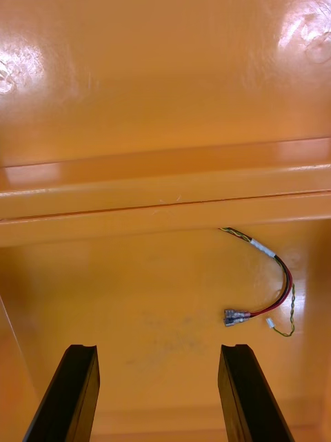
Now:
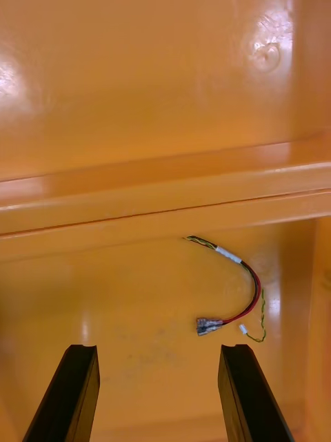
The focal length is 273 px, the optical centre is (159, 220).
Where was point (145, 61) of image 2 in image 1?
[196, 47]
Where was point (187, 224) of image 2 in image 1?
[237, 215]
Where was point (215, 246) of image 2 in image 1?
[250, 238]
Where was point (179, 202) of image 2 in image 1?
[231, 192]
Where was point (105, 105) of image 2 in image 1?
[152, 91]
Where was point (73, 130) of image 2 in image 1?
[119, 116]
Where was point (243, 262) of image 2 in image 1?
[276, 256]
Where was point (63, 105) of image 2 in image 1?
[111, 89]
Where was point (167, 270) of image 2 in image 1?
[200, 260]
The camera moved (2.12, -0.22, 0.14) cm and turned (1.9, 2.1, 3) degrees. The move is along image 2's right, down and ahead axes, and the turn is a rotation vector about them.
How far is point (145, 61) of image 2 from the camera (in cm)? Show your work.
Match in image 1: (196, 47)
Lens distortion: small
Corrected for the turn = (196, 47) rotated by (-1.9, -2.1, -3) degrees = (177, 59)
Parallax in x = 177 - 145 = 32 px
Pixels from centre = 177 - 159 = 18 px
Depth = (focal length * move right - pixels from centre * move ahead) / parallax = (273 * 2.12 - 18 * 0.14) / 32 = (578.76 - 2.52) / 32 = 576.24 / 32 = 18.0 cm
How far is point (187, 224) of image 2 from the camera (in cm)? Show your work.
Match in image 1: (237, 215)
Lens distortion: small
Corrected for the turn = (237, 215) rotated by (-1.9, -2.1, -3) degrees = (226, 220)
Parallax in x = 226 - 187 = 39 px
Pixels from centre = 226 - 159 = 67 px
Depth = (focal length * move right - pixels from centre * move ahead) / parallax = (273 * 2.12 - 67 * 0.14) / 39 = (578.76 - 9.38) / 39 = 569.38 / 39 = 14.6 cm
